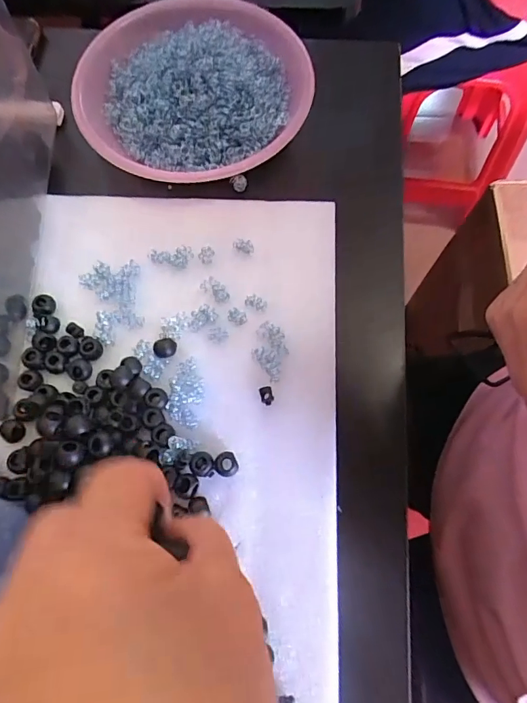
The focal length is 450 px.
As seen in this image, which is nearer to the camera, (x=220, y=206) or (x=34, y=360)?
(x=34, y=360)

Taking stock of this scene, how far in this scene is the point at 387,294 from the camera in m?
0.455

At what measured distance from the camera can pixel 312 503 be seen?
0.290 metres

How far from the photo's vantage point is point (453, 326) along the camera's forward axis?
0.716 meters

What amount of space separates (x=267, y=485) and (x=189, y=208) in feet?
0.729

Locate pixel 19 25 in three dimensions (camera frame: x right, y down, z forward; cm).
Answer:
(-23.6, -31.6, 44.0)

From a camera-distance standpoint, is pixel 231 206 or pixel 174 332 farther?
pixel 231 206

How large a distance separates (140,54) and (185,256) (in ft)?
0.650

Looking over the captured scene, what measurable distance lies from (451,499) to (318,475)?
0.575 ft

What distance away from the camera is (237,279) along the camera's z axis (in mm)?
336

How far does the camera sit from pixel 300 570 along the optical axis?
0.916 feet

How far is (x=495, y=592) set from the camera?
1.170ft

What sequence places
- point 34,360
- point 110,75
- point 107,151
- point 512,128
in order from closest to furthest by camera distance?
point 34,360 → point 107,151 → point 110,75 → point 512,128

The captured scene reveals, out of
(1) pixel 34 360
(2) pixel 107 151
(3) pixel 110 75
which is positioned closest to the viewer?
(1) pixel 34 360

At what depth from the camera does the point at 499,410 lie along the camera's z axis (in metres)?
0.417

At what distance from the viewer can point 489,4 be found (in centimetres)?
68.0

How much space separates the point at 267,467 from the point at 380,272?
0.818 feet

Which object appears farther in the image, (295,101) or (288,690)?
(295,101)

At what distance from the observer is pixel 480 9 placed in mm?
683

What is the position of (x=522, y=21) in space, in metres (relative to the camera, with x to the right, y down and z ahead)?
(0.387, -0.493, 0.678)

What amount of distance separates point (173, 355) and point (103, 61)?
269 millimetres

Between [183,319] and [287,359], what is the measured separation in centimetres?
8.0

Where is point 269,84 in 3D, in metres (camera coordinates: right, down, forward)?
(0.005, -0.224, 0.379)
